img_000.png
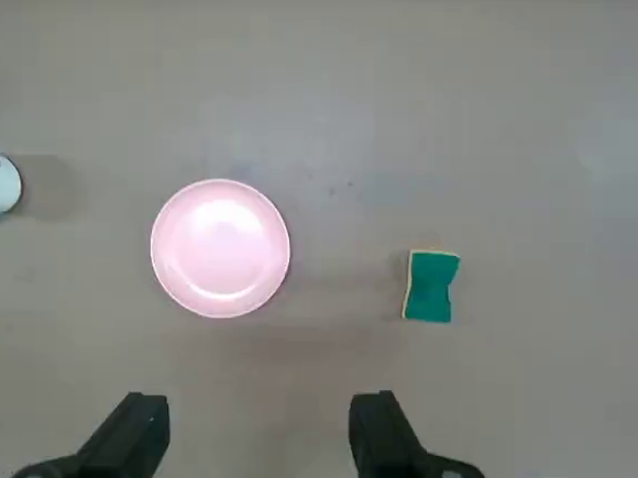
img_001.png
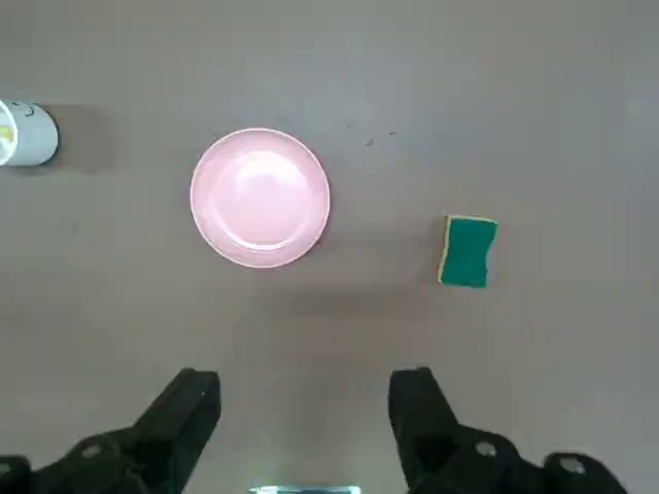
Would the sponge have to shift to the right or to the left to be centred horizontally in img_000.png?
left
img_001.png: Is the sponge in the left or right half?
right
